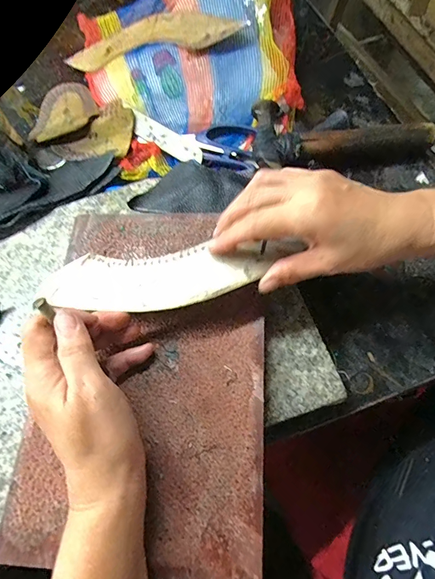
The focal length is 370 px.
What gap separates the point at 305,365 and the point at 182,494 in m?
0.13

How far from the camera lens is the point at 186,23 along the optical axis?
437 millimetres

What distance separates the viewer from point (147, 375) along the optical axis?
0.29 meters

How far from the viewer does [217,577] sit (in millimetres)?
230

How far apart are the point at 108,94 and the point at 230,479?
43.5 centimetres

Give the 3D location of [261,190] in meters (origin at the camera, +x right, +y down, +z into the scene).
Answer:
(0.031, -0.071, 0.265)

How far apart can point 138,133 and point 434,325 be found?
14.27 inches

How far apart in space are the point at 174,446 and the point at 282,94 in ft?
1.22

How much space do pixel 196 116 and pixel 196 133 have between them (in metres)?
0.02

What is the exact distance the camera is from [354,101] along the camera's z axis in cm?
43.5

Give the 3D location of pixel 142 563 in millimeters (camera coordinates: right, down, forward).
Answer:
(-46, 171, 227)

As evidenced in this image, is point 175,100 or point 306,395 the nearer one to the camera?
point 306,395

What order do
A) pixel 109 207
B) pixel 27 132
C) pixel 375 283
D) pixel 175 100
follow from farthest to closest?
pixel 27 132
pixel 175 100
pixel 109 207
pixel 375 283

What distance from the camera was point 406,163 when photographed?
0.39 meters

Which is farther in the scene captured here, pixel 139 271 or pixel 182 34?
pixel 182 34

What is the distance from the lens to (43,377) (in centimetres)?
21.9

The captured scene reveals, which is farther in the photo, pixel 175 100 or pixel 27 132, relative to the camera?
pixel 27 132

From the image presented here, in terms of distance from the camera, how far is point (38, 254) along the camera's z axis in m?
0.37

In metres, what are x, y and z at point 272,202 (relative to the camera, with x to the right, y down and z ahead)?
(0.038, -0.060, 0.255)

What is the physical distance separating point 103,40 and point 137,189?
25.3 cm

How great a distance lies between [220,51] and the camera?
1.358 feet

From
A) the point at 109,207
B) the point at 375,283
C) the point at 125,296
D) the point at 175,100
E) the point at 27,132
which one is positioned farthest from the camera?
the point at 27,132

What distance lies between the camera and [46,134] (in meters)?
0.44
